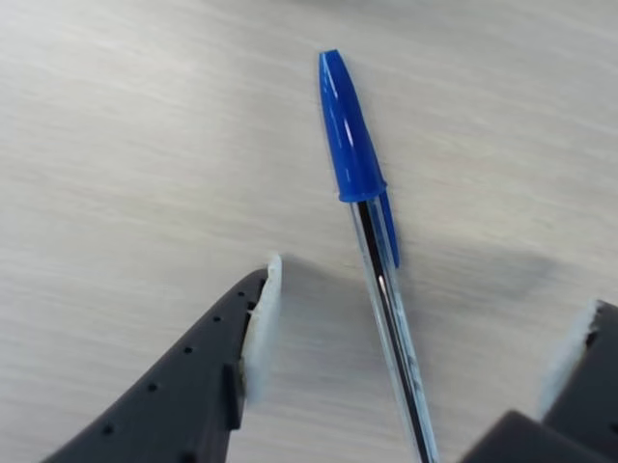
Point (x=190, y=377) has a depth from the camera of 7 centimetres.
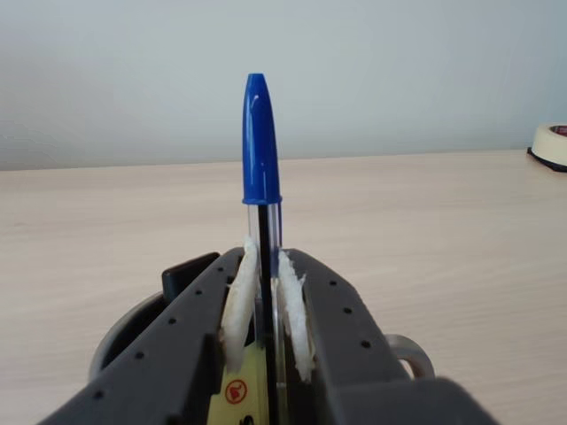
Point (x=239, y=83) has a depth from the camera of 53 centimetres.
